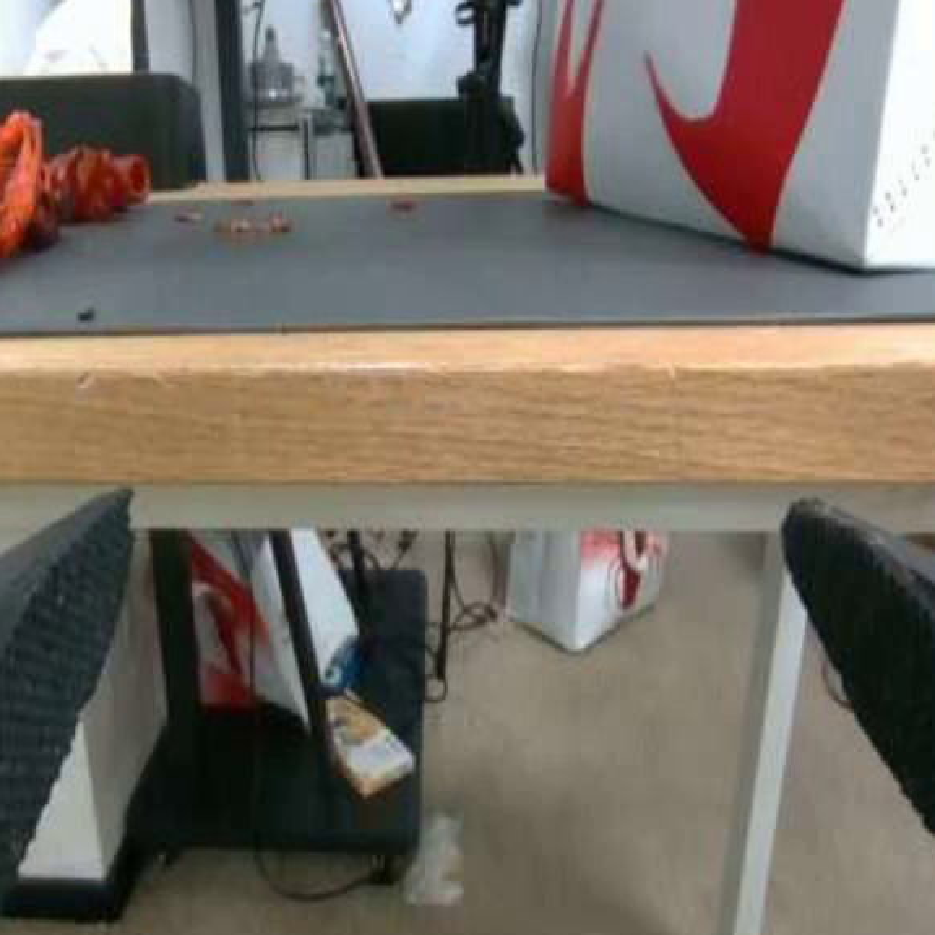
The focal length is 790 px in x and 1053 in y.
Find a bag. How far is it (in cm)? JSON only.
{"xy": [578, 581], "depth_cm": 154.2}
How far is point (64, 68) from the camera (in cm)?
75.3
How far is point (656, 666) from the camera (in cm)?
157.0
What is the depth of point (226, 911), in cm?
110.2
